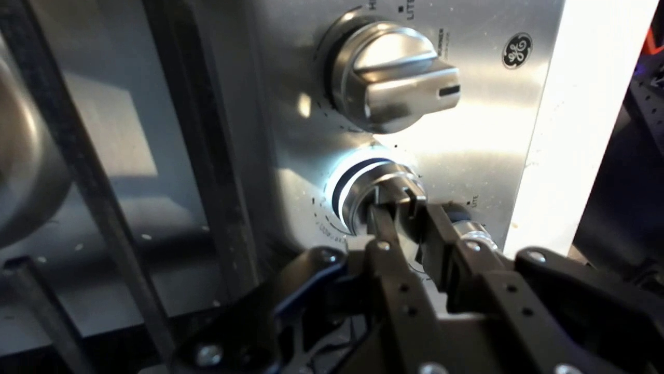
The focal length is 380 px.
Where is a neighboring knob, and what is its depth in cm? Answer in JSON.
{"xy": [395, 83], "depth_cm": 13.1}
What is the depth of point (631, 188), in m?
0.52
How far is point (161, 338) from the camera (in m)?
0.17
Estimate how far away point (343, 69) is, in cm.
14.2
